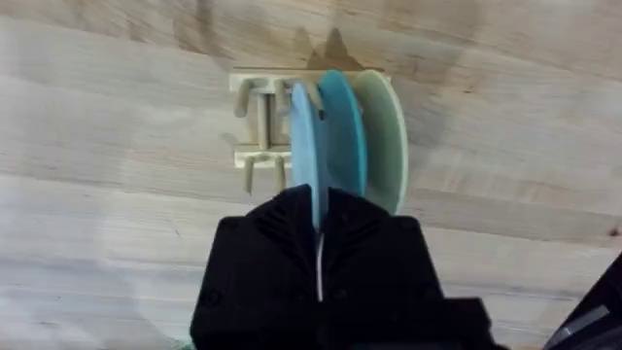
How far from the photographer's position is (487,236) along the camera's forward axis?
0.397 m

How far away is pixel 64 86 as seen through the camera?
27.7 cm

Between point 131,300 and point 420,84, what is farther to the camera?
point 131,300

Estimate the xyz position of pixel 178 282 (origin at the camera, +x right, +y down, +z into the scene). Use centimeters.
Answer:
(-15.1, 12.4, 39.1)

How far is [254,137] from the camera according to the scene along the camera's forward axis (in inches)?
12.29

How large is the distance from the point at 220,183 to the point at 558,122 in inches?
12.65

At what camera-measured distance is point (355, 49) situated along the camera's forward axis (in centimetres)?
28.2

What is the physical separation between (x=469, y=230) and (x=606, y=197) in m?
0.150

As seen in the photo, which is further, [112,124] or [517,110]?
[517,110]

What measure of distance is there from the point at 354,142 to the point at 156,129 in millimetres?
180

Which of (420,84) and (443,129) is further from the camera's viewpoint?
(443,129)

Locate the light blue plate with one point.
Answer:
(303,146)

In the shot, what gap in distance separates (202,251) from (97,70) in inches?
7.71

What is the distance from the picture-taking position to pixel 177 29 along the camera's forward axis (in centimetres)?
26.4

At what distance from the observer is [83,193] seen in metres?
0.326

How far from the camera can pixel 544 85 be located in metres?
0.312

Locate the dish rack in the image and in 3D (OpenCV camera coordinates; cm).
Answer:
(259, 126), at (-4.8, -3.7, 30.2)

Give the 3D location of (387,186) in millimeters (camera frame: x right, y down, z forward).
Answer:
(46, 10, 225)

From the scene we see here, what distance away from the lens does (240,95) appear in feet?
0.940
